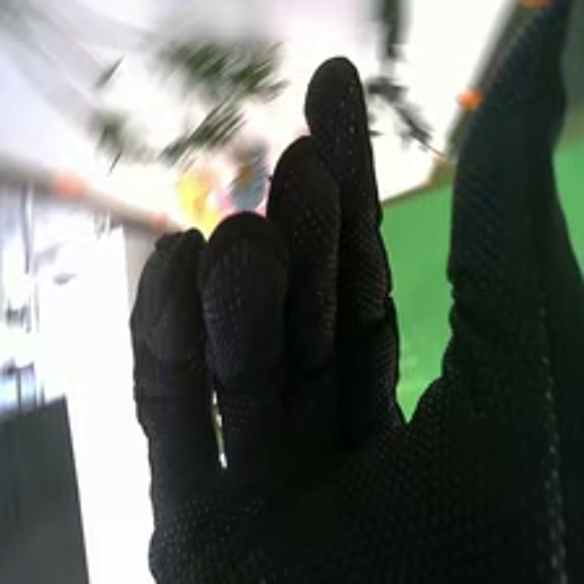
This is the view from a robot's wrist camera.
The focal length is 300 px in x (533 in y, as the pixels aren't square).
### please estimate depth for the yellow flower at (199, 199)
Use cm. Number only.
25.8

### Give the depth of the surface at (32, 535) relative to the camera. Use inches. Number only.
23.6

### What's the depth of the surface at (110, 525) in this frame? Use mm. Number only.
2703

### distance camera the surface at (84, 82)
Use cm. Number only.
14.8

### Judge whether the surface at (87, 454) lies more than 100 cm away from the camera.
yes

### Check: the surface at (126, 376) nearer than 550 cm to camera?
yes

